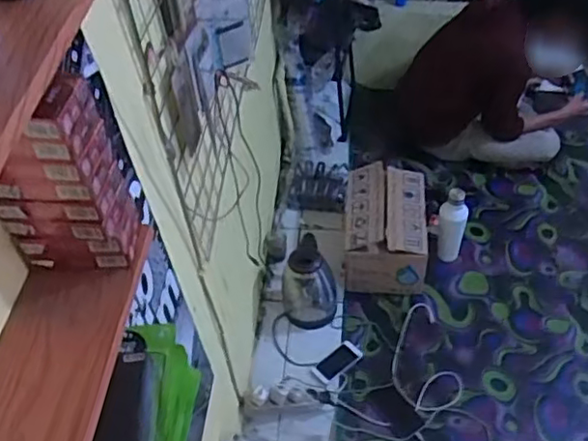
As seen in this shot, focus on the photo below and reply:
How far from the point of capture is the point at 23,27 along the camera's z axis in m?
0.49

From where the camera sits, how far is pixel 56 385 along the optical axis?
516 millimetres

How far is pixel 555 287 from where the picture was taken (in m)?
1.77

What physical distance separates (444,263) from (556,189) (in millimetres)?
610

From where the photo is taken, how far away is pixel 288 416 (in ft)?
4.90

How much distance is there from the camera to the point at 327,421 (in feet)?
4.87

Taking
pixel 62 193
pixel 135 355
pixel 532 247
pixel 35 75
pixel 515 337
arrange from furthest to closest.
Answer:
pixel 532 247 > pixel 515 337 > pixel 135 355 > pixel 62 193 > pixel 35 75

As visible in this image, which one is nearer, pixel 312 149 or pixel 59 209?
pixel 59 209

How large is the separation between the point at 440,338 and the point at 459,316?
92mm

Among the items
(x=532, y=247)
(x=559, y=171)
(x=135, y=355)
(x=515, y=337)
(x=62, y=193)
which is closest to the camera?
(x=62, y=193)

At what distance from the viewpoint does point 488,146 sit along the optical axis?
2.09 meters

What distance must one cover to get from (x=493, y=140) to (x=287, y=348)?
1.02m

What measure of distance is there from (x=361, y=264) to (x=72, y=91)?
1.27 metres

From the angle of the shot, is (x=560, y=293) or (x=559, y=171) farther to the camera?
(x=559, y=171)

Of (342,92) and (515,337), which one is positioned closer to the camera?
(515,337)

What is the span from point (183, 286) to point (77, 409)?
1.892 ft

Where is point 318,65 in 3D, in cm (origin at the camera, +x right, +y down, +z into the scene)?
(8.6, -50.2, 211.0)

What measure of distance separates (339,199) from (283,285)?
0.38 metres

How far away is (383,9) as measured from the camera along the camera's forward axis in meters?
2.27

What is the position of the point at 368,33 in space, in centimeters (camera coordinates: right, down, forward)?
(26.4, -63.9, 221.1)

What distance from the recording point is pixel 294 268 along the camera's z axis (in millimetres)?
1621

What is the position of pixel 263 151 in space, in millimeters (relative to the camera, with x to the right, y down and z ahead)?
(-92, -214, 2033)

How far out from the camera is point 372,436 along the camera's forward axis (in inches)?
57.84
